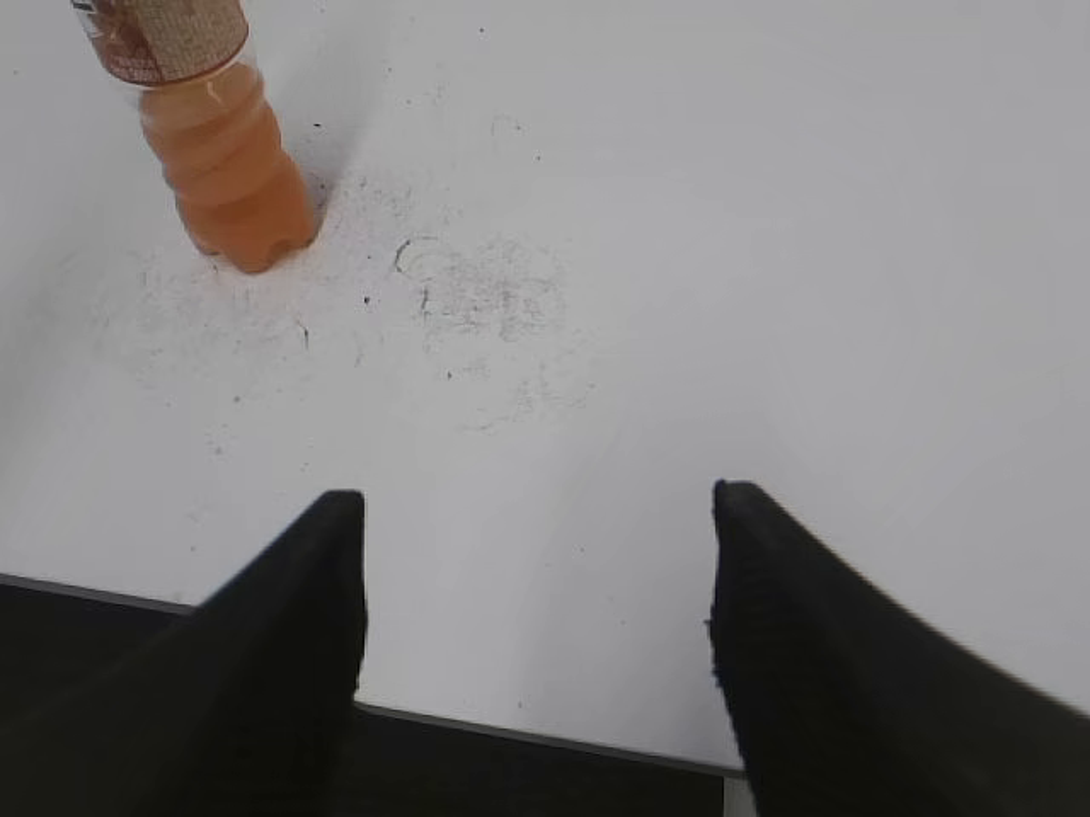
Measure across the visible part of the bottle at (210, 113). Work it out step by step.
Actual span ≈ 5.0 cm
Endpoints: (150, 144), (262, 87)
Span in pixels = √((262 − 150)² + (144 − 87)²) = 126 px
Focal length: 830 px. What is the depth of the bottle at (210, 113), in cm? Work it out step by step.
Distance from the camera = focal length × actual span ÷ span in pixels = 830 × 5.0 ÷ 126 = 32.9 cm
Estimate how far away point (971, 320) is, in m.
0.400
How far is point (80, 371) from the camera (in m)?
0.388
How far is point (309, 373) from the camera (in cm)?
38.8
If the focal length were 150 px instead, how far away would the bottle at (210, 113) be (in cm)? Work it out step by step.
Distance from the camera = focal length × actual span ÷ span in pixels = 150 × 5.0 ÷ 126 = 6.0 cm
